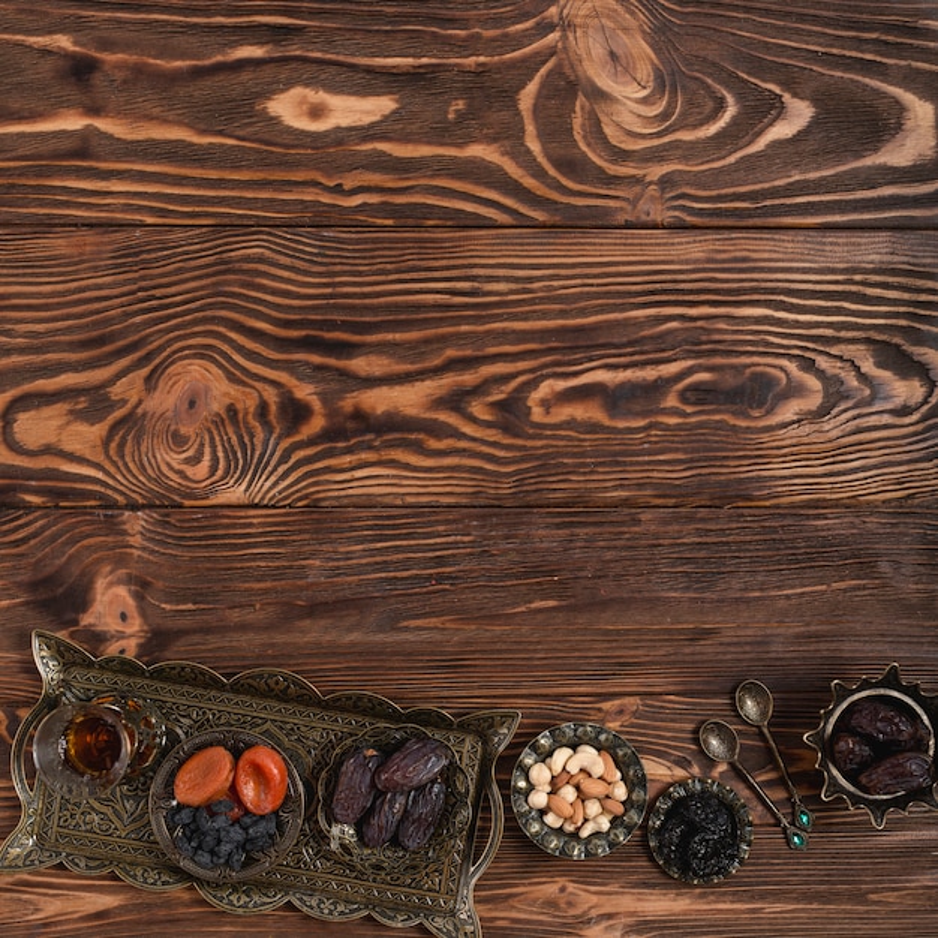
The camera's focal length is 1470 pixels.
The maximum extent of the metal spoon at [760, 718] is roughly 11.0cm.
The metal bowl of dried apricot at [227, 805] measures 10.1cm across.
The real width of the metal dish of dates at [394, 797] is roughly 9.8cm.
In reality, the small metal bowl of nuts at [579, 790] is 9.1cm wide.
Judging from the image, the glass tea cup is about 8.5cm long.
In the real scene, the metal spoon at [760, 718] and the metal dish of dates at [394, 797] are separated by 25.5cm, point to point.
